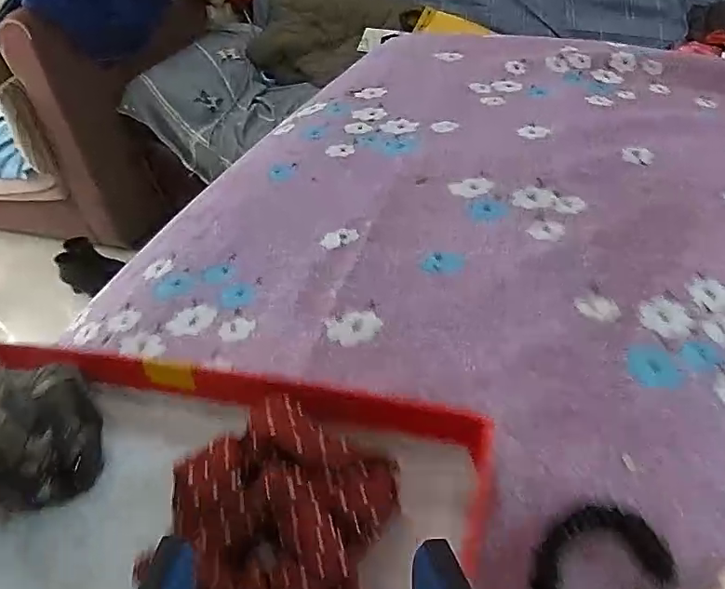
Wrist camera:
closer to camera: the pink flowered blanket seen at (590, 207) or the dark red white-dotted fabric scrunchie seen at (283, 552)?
The dark red white-dotted fabric scrunchie.
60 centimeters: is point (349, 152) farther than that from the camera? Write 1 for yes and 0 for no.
0
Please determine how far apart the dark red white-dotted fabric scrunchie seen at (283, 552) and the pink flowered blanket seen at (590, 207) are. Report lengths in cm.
26.1 centimeters.
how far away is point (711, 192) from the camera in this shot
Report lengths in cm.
31.9 centimeters.
